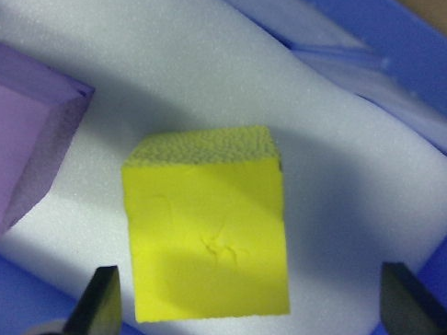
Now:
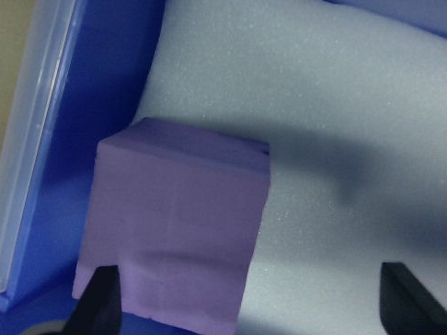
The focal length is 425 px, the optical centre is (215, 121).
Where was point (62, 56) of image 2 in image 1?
out of view
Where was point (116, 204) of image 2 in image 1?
out of view
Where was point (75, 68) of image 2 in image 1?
out of view
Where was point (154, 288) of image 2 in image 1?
out of view
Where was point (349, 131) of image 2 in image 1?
[171, 94]
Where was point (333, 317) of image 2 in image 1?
[123, 261]
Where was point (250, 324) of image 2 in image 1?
[45, 256]
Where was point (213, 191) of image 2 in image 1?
out of view
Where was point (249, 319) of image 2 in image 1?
[45, 251]
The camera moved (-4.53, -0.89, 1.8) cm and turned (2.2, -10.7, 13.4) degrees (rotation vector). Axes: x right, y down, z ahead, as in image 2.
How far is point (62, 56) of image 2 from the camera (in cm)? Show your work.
Match in image 1: out of view, so can't triangulate
Depth ≈ 15.8 cm
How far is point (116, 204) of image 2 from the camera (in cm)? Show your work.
Match in image 1: out of view, so can't triangulate
Depth ≈ 14.6 cm
